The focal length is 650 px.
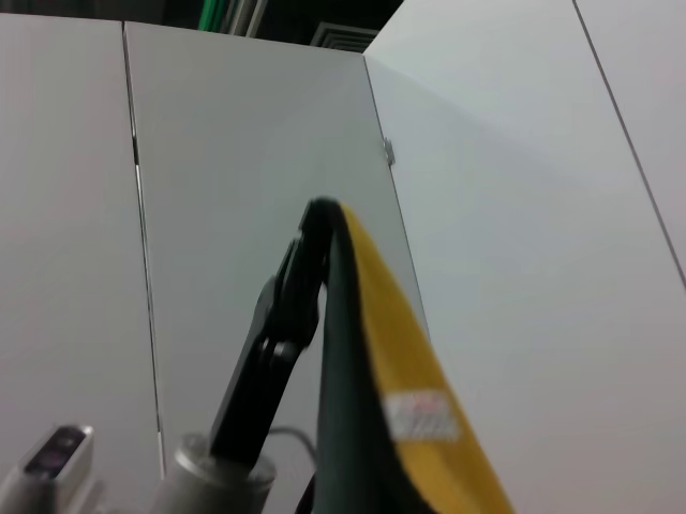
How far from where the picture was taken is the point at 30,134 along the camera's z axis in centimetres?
84.6

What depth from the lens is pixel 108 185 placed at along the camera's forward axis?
0.87m

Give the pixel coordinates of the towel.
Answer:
(374, 353)

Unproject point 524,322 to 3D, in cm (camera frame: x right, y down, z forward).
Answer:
(23.0, 8.5, 85.9)

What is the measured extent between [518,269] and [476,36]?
1.083 ft

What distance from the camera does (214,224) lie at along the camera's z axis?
0.92m

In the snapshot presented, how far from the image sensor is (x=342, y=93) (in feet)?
3.58

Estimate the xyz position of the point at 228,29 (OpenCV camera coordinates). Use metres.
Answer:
(-0.516, -0.976, 2.777)

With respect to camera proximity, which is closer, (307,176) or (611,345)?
(611,345)

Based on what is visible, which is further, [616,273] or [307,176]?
[307,176]

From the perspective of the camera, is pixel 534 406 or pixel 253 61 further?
pixel 253 61

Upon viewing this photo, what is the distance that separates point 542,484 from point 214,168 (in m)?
0.62

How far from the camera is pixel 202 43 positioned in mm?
1005

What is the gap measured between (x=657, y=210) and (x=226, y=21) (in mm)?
2398

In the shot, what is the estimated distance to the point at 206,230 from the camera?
0.91 meters

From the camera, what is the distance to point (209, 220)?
0.92m

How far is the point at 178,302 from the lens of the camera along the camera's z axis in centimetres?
85.7

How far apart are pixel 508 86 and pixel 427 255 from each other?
0.28 metres
